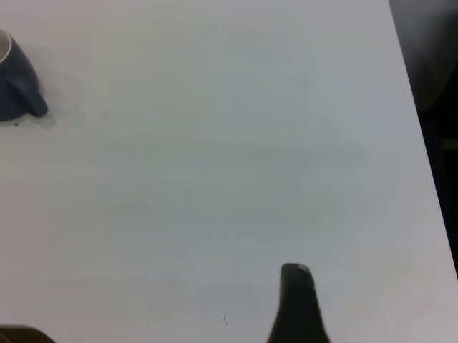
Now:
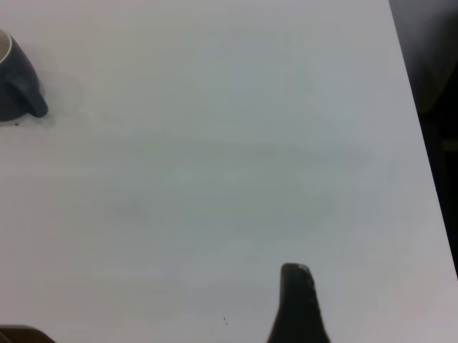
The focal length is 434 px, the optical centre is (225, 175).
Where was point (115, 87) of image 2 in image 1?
[115, 87]
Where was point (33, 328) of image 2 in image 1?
[33, 328]
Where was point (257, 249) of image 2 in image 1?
[257, 249]
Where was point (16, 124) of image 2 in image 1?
[16, 124]
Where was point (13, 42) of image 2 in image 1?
[13, 42]
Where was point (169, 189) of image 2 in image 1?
[169, 188]
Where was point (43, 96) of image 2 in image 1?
[43, 96]
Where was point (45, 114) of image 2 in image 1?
[45, 114]
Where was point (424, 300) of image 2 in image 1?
[424, 299]
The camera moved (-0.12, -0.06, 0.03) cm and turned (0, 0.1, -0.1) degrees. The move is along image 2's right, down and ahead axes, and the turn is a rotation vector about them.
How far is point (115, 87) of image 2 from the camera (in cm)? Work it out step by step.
Match in image 1: (115, 87)
Lens distortion: small
With the camera's turn undone = (115, 87) rotated by (0, -0.1, 0.1) degrees = (114, 87)
Shift in x = 114 - 115 = -1 px, too small to triangulate
Estimated depth ≈ 58.2 cm
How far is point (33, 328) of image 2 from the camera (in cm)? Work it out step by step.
Match in image 1: (33, 328)
Lens distortion: small
With the camera's turn undone = (33, 328) rotated by (0, -0.1, 0.1) degrees = (32, 328)
Shift in x = 32 - 33 = -1 px, too small to triangulate
Estimated depth ≈ 43.4 cm
